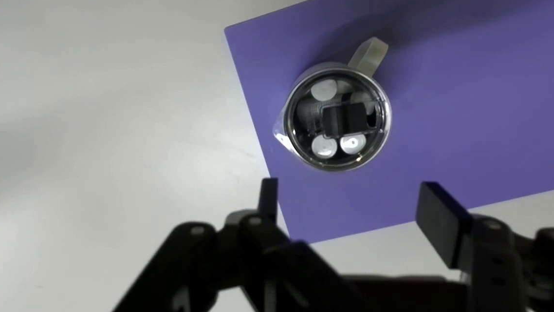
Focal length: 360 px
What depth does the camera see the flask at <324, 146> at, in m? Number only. 0.294
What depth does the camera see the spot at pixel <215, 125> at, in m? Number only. 0.397
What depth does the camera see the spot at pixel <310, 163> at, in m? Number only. 0.296
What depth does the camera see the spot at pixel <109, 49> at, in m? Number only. 0.380
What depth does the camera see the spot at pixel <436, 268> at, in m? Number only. 0.431
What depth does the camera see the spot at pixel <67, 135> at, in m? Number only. 0.414
